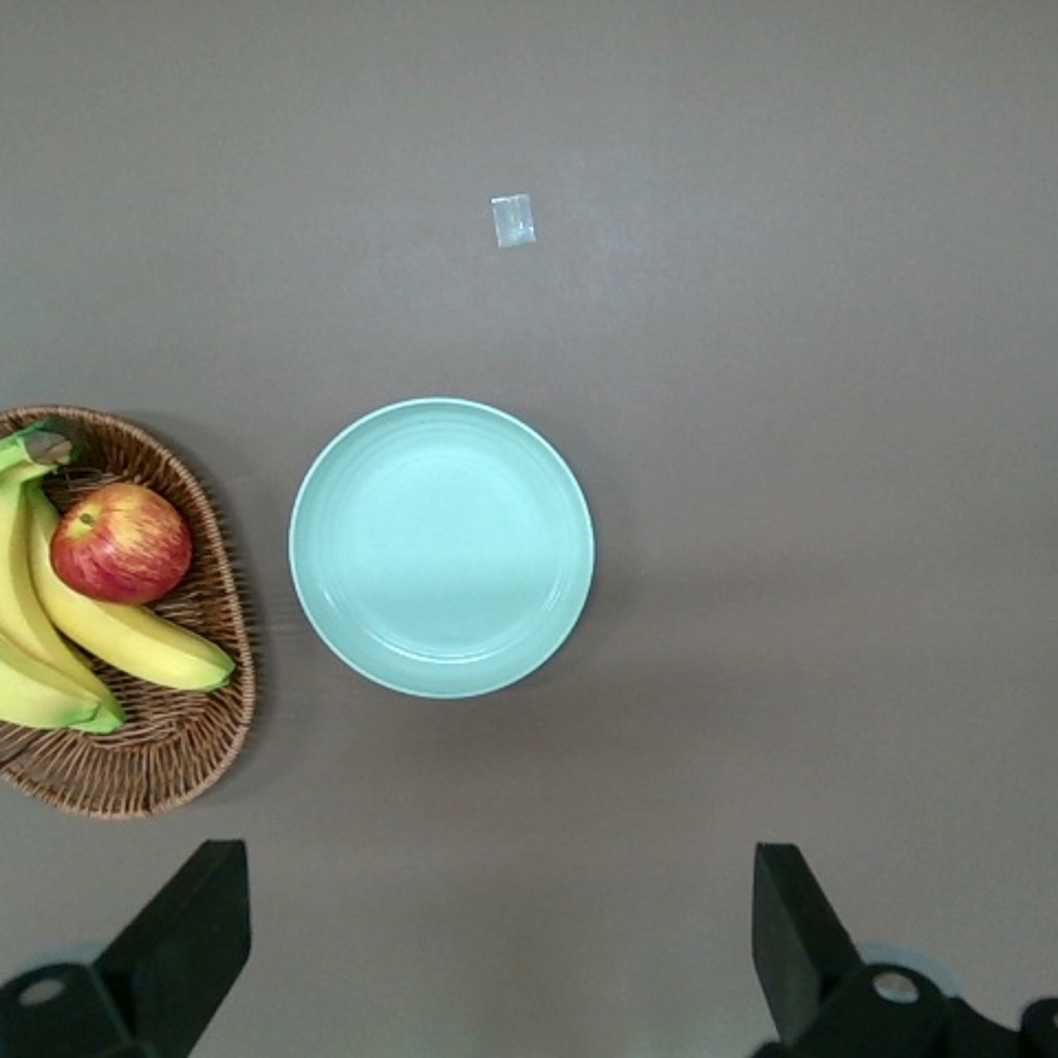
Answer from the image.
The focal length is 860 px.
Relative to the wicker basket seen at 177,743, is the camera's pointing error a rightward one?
yes
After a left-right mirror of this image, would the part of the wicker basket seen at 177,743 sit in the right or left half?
right
